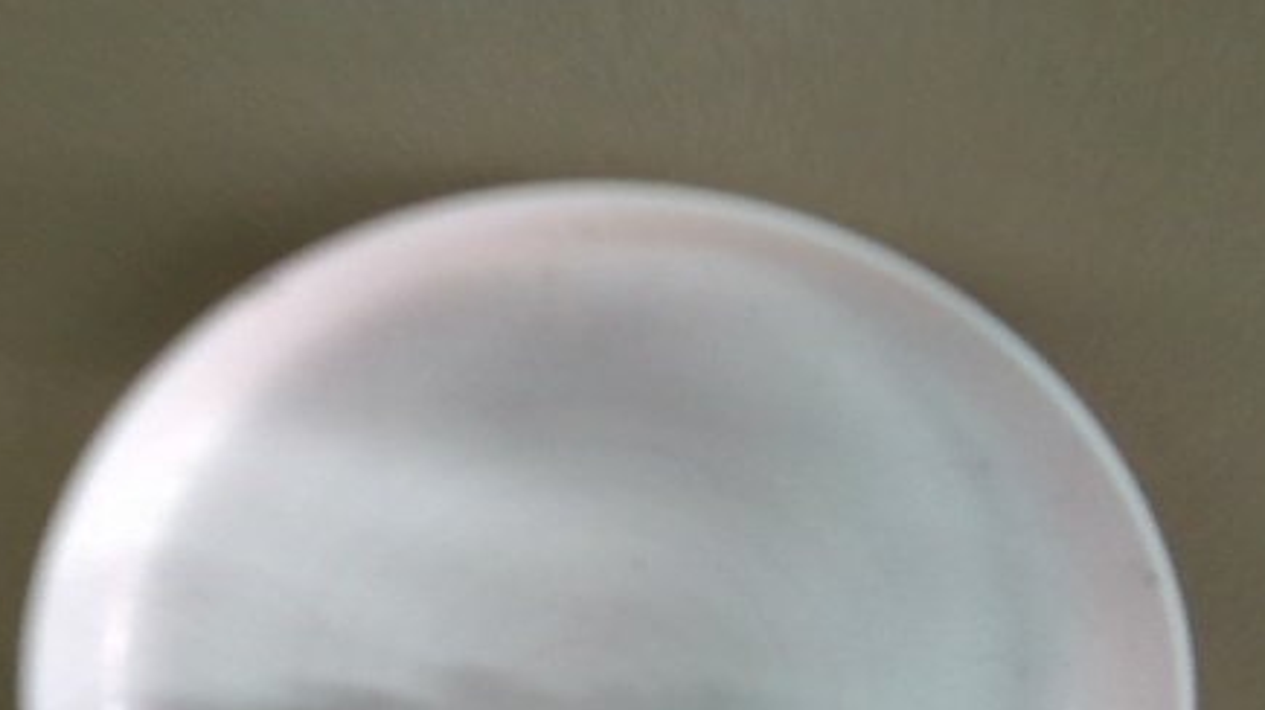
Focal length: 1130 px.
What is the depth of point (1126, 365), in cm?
17.4
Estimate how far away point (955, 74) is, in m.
0.164
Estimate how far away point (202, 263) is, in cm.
18.2
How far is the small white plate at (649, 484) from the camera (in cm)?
17.1
